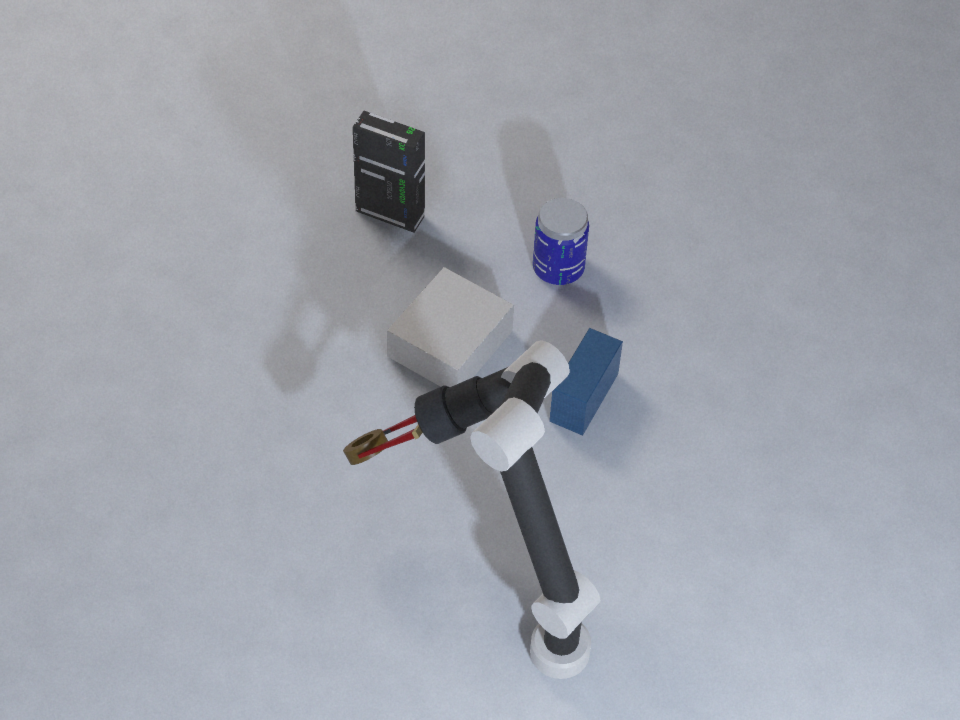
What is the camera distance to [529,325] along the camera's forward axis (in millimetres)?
2782

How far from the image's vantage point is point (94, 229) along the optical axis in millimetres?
2865

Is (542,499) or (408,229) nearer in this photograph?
(542,499)

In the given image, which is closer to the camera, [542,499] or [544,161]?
[542,499]

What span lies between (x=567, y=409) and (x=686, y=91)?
2.199 feet

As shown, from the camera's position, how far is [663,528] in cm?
258.8

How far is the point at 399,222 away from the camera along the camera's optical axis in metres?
2.873

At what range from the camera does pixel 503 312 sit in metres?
2.718

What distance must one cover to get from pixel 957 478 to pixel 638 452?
42.7 cm

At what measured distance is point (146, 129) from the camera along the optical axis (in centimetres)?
298.5

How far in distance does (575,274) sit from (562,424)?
25.1 cm

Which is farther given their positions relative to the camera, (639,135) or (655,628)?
(639,135)

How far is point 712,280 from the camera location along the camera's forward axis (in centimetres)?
283.9

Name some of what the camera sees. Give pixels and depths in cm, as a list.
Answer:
- jar (560, 241): 274.8 cm
- block (586, 381): 263.0 cm

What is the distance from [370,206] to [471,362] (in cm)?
32.7

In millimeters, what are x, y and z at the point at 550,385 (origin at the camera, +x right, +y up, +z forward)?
(85, -31, 2378)

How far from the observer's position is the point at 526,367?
92.79 inches

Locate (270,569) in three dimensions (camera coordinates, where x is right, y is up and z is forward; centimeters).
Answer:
(-26.8, -26.8, 253.6)
